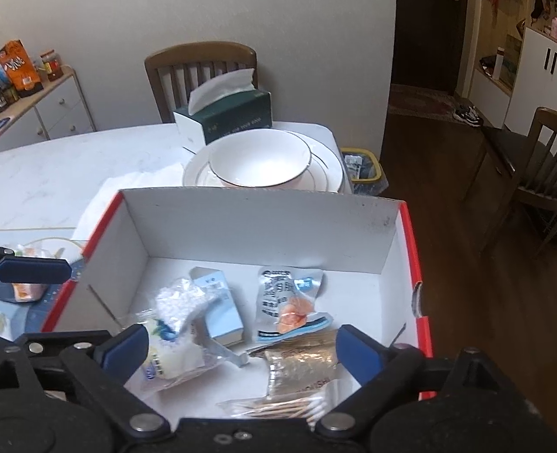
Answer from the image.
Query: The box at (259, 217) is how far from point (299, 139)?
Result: 4.9 inches
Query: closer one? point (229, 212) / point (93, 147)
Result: point (229, 212)
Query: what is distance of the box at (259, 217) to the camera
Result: 12.2 inches
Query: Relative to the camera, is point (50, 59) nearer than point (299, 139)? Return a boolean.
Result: false
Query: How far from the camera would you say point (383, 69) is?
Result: 42.9 inches
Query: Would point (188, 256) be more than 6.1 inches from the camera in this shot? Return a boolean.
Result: true
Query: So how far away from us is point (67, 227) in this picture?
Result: 16.5 inches
